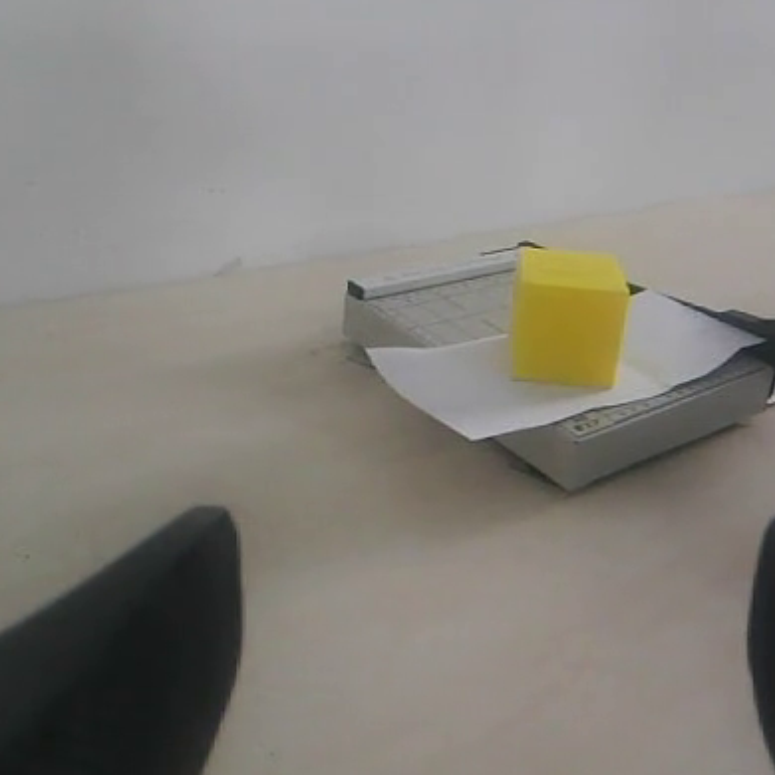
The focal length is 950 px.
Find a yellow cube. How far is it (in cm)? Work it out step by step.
Position in the image: (571, 297)
Opposite edges: (561, 381), (576, 253)
Size in pixels = √((576 - 561)² + (381 - 253)²) = 129 px
True size ≈ 7.7 cm
Distance = focal length · true size / size in pixels = 950 · 7.7 / 129 = 56.7 cm
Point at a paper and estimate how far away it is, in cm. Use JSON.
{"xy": [672, 342], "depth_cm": 62.3}
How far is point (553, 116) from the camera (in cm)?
87.4
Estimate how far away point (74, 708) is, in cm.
7.5
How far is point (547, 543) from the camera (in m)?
0.48
